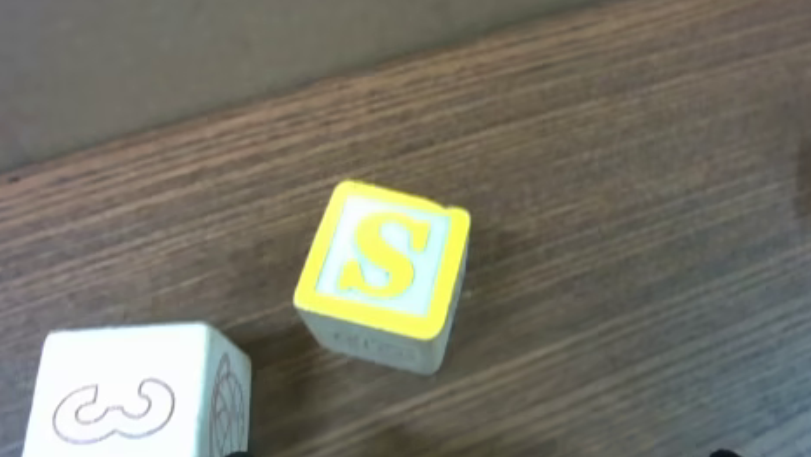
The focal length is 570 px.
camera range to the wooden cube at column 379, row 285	11.4 cm.
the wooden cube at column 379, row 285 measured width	3.1 cm.
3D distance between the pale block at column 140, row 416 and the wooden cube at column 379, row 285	4.9 cm.
